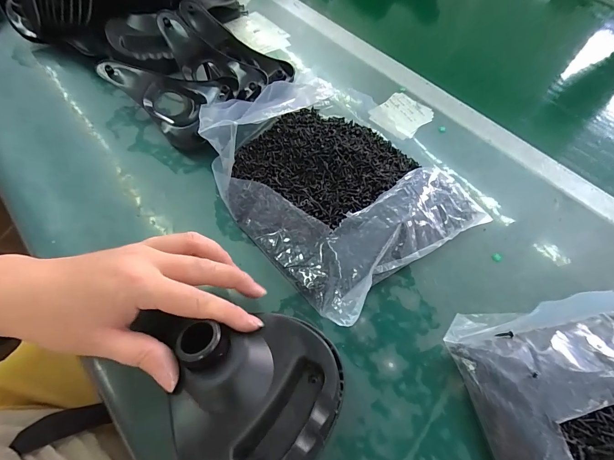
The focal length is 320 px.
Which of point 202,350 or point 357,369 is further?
point 357,369

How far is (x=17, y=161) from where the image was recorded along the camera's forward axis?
0.370m

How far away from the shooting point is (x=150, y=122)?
412mm

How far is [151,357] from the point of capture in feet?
0.672

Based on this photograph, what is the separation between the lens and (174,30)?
0.413m

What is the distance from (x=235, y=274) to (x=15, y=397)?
0.291m

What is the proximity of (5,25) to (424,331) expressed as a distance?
694 mm

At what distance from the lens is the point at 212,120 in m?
0.329

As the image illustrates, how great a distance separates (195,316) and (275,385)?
0.236 ft

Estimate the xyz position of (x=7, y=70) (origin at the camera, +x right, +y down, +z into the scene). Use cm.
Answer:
(-42.3, -22.5, 45.2)

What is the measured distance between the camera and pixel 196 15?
1.381 ft

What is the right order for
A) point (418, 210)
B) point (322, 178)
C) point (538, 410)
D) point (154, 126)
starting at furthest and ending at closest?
point (154, 126) → point (322, 178) → point (418, 210) → point (538, 410)

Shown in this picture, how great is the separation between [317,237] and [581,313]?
253 mm

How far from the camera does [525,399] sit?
24.3 centimetres

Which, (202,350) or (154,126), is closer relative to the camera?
(202,350)

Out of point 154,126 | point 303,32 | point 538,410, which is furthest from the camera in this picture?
point 303,32

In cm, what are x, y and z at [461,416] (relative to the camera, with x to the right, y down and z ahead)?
(12.7, 15.3, 26.3)

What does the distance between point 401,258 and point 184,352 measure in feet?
0.680

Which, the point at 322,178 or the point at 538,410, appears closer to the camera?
the point at 538,410

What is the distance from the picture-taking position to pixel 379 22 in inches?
30.24

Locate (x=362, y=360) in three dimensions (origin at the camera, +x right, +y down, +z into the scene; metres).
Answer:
(0.049, 0.115, 0.281)

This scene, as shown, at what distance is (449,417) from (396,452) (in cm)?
5.3

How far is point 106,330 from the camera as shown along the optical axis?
200mm
